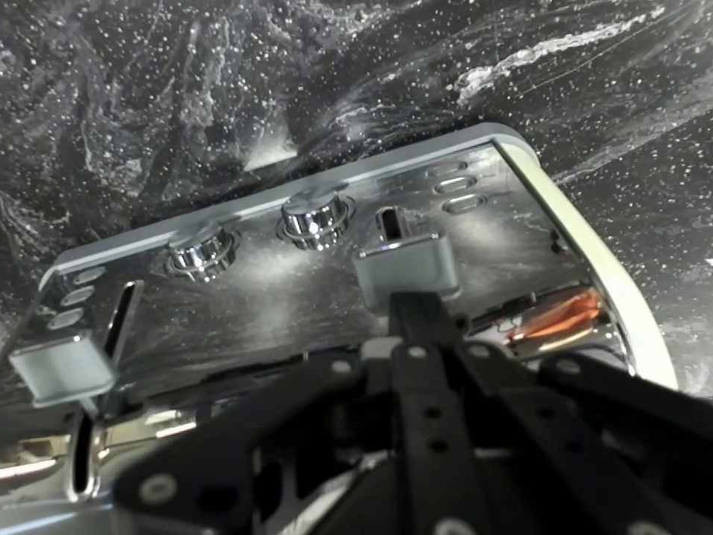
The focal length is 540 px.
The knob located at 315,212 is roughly 2.8 cm across.
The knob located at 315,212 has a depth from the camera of 22.8 cm.
